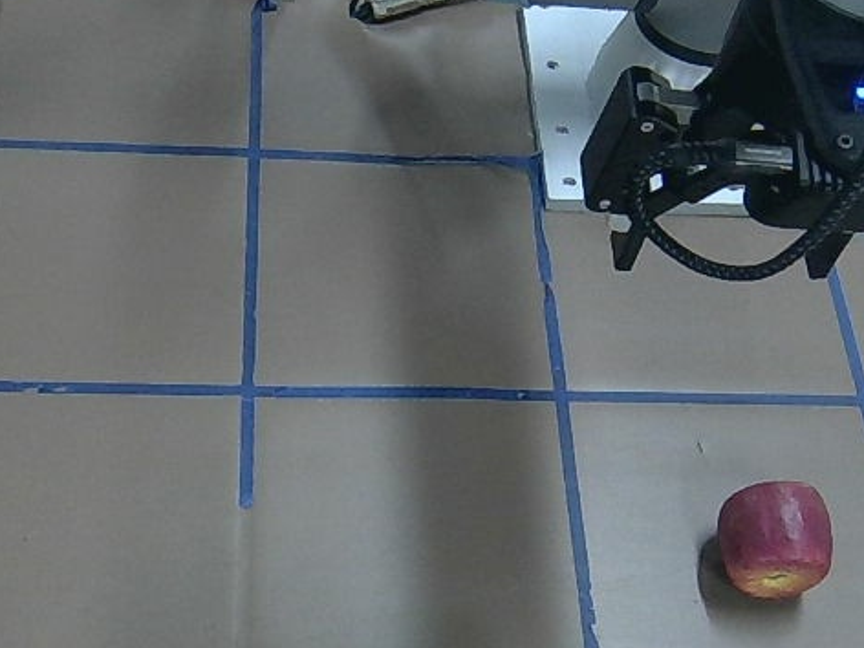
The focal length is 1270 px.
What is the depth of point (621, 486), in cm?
94.6
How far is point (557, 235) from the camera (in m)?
1.058
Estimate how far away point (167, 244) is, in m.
1.036
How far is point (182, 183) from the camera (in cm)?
107.4
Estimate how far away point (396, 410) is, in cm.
97.1
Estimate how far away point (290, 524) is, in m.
0.915
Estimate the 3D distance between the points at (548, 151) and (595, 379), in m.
0.230
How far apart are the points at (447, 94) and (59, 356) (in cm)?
42.9
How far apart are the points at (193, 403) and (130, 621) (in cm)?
18.1
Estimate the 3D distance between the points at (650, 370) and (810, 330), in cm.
14.3
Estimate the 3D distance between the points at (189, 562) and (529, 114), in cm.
52.1
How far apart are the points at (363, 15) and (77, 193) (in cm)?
32.3
